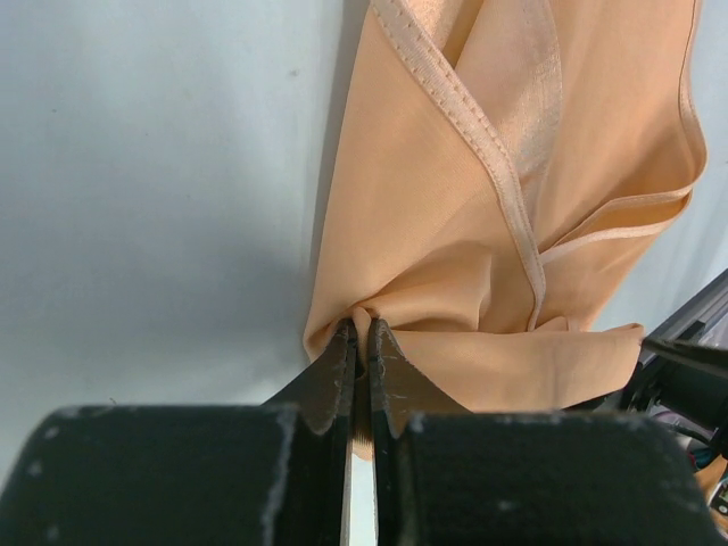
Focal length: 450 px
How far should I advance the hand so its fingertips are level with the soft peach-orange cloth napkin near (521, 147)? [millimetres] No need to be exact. About 67 mm
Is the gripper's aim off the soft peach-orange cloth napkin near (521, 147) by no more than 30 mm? No
